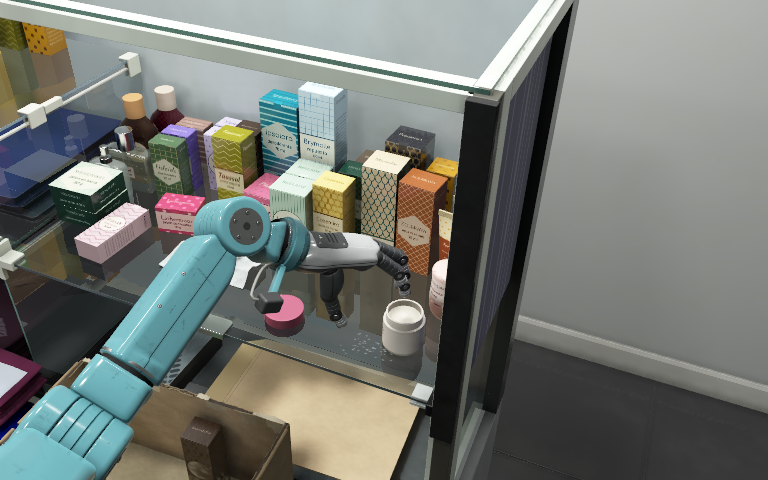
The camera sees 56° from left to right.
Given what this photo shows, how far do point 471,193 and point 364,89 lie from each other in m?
0.144

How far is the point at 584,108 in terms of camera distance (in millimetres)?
1953

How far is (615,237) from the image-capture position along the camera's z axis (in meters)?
2.132

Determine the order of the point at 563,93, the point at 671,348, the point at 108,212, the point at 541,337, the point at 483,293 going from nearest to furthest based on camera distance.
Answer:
the point at 483,293, the point at 108,212, the point at 563,93, the point at 671,348, the point at 541,337

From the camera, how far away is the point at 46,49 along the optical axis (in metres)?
1.319

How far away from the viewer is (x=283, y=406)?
4.504 ft

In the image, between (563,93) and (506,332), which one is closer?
(506,332)

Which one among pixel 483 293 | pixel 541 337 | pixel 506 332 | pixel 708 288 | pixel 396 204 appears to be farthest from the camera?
pixel 541 337

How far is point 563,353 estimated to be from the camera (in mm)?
2432

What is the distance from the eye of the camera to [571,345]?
7.876 feet

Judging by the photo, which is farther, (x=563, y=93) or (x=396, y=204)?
(x=563, y=93)

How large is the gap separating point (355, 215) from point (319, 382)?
400 mm

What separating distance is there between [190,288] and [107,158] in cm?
63.0

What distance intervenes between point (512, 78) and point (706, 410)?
1.924m

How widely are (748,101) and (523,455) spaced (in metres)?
1.131

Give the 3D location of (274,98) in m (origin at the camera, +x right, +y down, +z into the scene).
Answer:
(-0.180, -0.233, 1.184)

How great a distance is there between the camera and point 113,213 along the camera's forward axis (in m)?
1.207

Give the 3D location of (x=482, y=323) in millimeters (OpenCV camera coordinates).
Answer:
(145, 123, 1064)

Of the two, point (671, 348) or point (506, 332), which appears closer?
point (506, 332)

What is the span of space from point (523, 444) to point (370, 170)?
132.1cm

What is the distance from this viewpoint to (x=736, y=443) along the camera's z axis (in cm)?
215.1

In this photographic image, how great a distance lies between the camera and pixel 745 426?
2204 mm

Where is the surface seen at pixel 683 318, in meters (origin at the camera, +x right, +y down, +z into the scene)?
(0.912, 0.239, 2.193)
